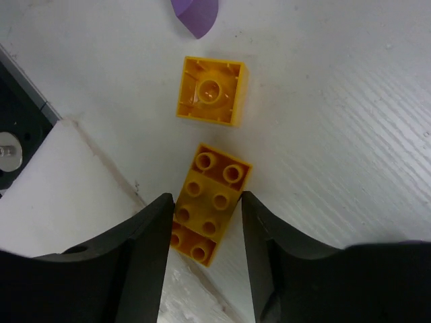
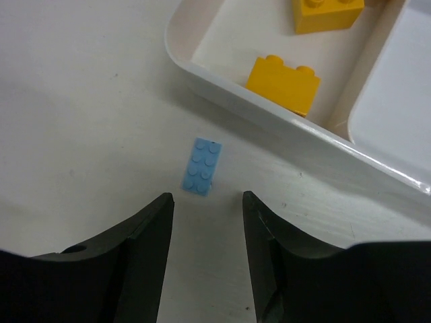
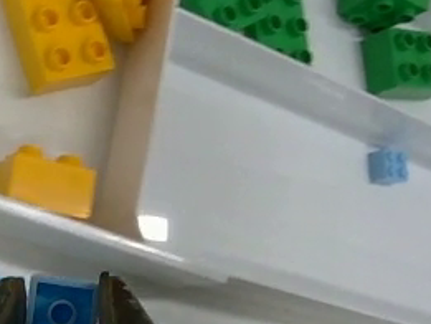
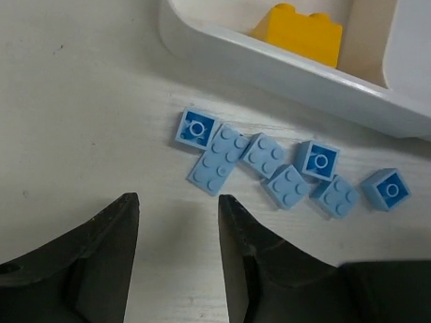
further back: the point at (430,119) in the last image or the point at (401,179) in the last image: The point at (401,179) in the last image.
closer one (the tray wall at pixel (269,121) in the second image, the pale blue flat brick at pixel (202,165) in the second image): The tray wall.
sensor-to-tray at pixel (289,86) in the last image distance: 0.165 metres.
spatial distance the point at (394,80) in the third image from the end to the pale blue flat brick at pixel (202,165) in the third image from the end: 0.118 metres.
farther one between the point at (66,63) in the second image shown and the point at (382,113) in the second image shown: The point at (66,63) in the second image shown.
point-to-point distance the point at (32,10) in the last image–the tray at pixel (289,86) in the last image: 0.121 metres.
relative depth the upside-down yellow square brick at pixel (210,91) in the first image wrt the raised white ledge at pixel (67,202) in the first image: -0.049 metres.
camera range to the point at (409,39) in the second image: 0.147 metres.
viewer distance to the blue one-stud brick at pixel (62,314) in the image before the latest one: 0.146 metres.
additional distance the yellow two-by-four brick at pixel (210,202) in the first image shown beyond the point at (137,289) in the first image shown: 0.058 metres.
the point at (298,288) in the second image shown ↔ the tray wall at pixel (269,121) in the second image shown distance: 0.089 metres.
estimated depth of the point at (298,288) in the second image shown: 0.053 metres.
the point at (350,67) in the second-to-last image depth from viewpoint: 0.368 metres.
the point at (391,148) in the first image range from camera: 0.135 metres.
